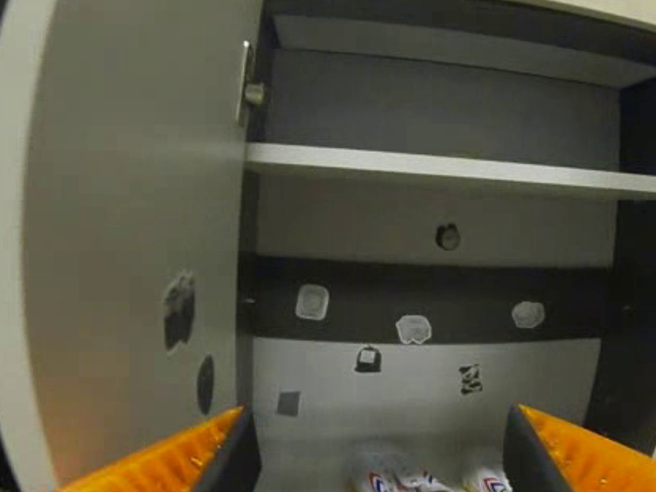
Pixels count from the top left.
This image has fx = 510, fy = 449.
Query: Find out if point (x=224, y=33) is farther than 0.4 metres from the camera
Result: No
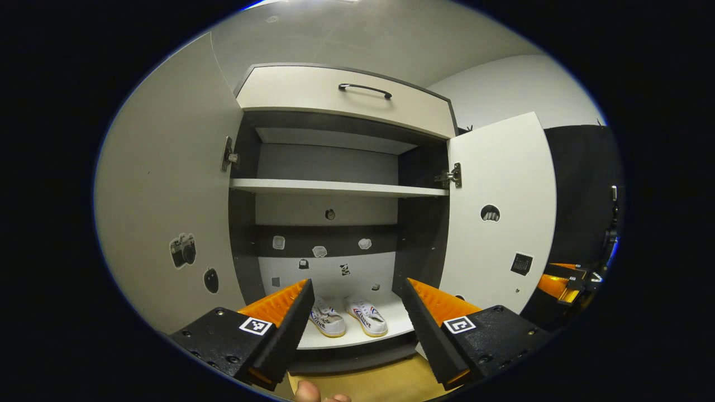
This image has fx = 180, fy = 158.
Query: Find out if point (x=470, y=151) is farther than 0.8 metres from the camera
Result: No
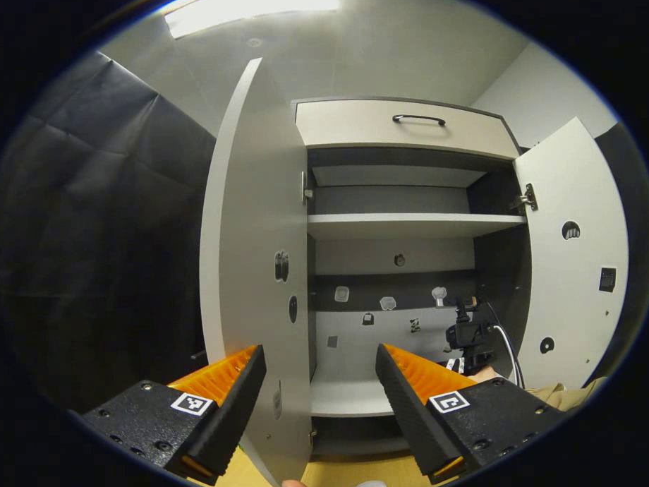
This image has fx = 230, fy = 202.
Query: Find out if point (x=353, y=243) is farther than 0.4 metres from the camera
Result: Yes
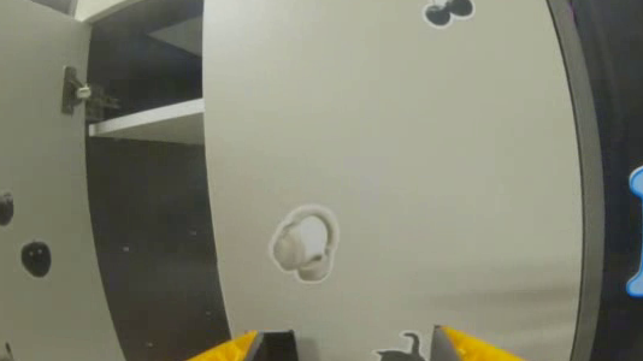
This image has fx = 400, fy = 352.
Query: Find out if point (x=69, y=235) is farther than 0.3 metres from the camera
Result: Yes
